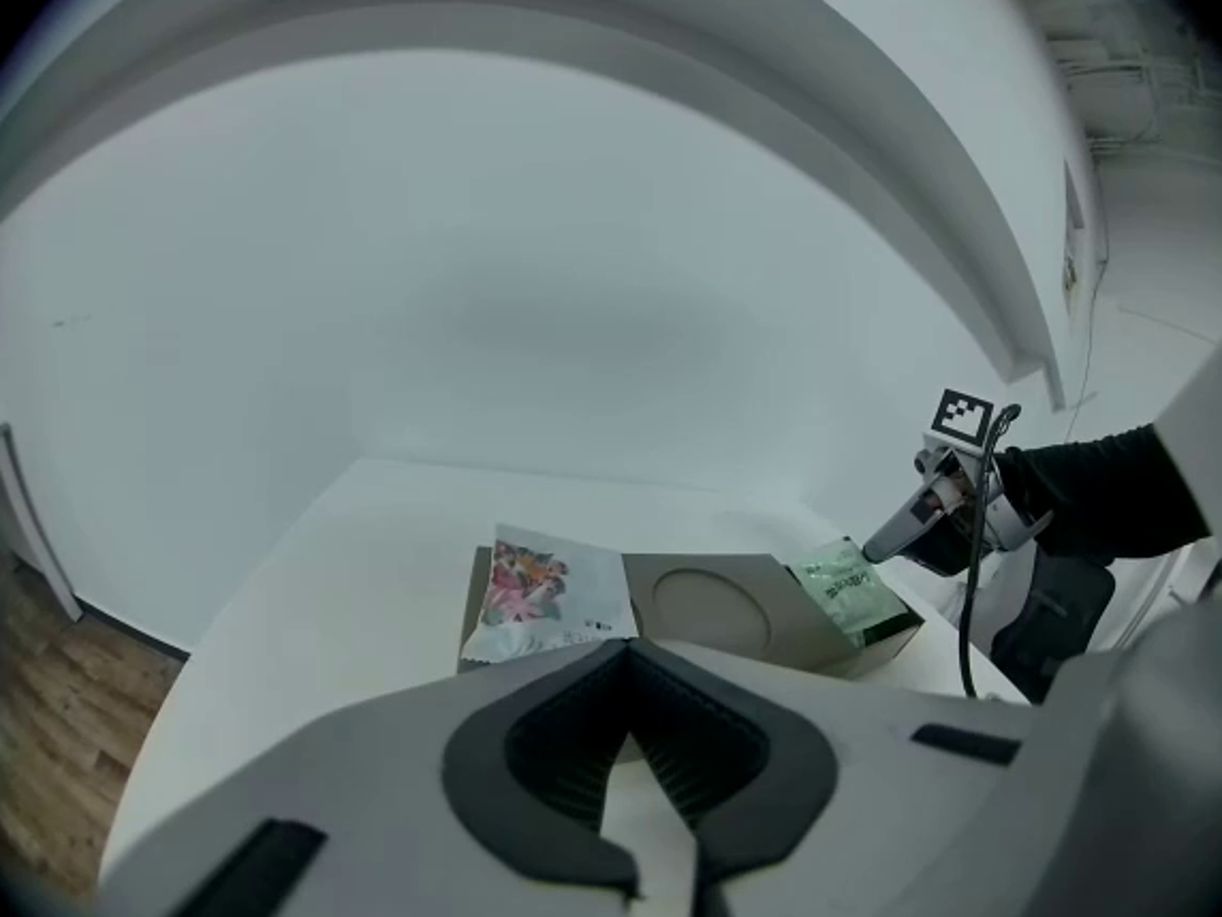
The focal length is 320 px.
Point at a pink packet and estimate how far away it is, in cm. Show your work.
Location: (543, 593)
Opposite edges: (484, 592), (634, 629)
Size in the image = √((634 − 484)² + (629 − 592)²) = 154 px
Physical size ≈ 8.2 cm
Distance = focal length × physical size / size in the image = 320 × 8.2 / 154 = 17.0 cm
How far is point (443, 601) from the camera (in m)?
0.23
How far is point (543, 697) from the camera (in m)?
0.07
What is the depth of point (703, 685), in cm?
7.3
